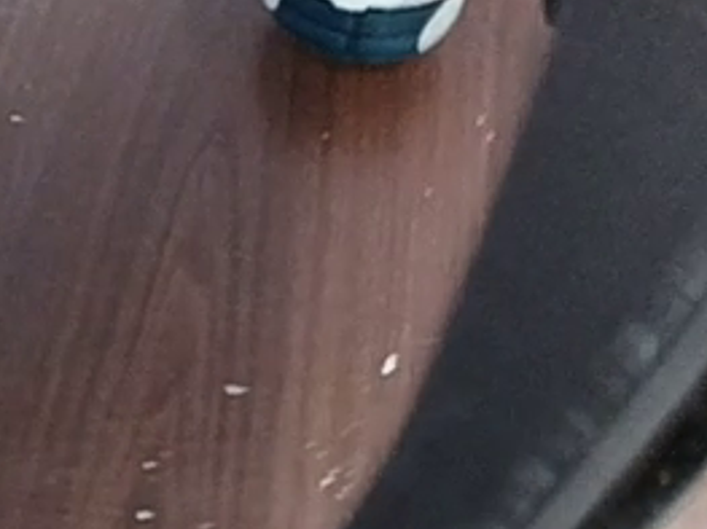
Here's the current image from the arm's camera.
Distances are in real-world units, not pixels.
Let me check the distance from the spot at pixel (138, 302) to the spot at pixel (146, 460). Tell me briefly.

77 millimetres

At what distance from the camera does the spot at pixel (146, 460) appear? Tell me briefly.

Estimated at 356 millimetres.

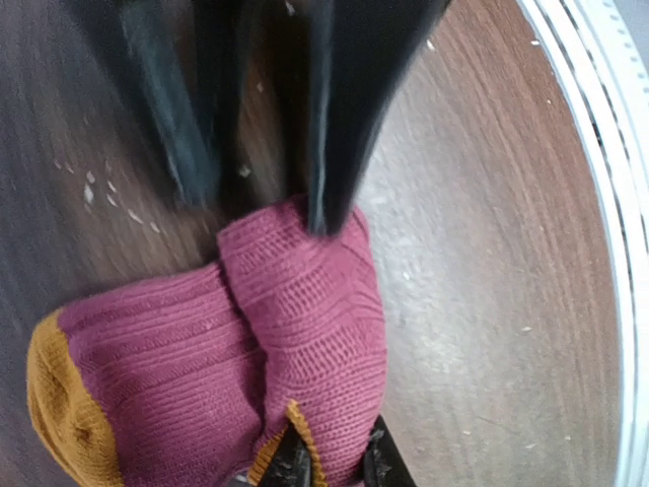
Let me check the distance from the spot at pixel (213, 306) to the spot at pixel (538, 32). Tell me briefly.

191 millimetres

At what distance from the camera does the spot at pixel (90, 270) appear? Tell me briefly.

Estimated at 86 millimetres.

